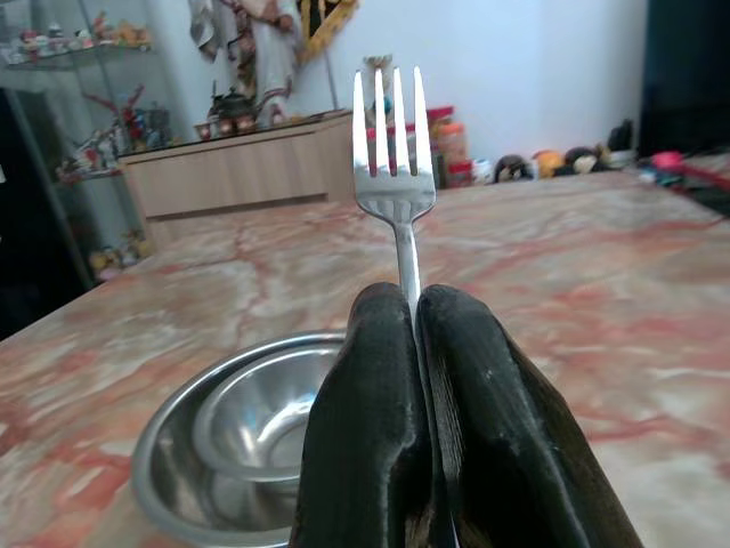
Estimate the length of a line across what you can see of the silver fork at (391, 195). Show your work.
Real size ~ 2.1 cm
Edge pixels: (357, 199), (434, 192)
Size in pixels = sqrt((434 - 357)**2 + (199 - 192)**2) = 77 px
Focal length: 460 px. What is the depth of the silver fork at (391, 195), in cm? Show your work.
Depth = focal length * real size / size in pixels = 460 * 2.1 / 77 = 12.5 cm
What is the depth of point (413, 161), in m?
0.13
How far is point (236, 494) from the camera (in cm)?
21.8
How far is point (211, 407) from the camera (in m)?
0.26
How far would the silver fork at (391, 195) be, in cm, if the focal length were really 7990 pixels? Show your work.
Depth = focal length * real size / size in pixels = 7990 * 2.1 / 77 = 217.9 cm
